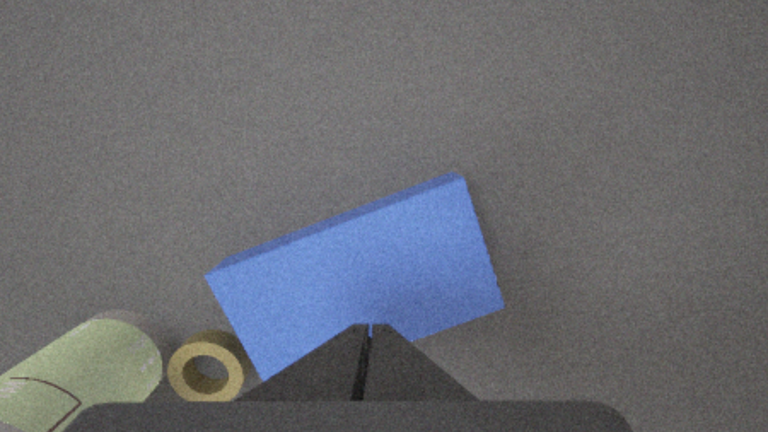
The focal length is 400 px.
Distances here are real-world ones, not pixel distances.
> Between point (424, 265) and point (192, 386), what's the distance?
Approximately 19.1 cm
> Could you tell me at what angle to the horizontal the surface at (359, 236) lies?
Approximately 0 deg
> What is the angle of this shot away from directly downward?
Approximately 11 deg
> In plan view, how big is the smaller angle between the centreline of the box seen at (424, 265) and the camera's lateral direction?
Approximately 21 deg
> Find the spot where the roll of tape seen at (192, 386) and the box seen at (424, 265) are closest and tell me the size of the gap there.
Approximately 1.9 cm
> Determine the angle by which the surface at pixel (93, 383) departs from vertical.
Approximately 0 deg
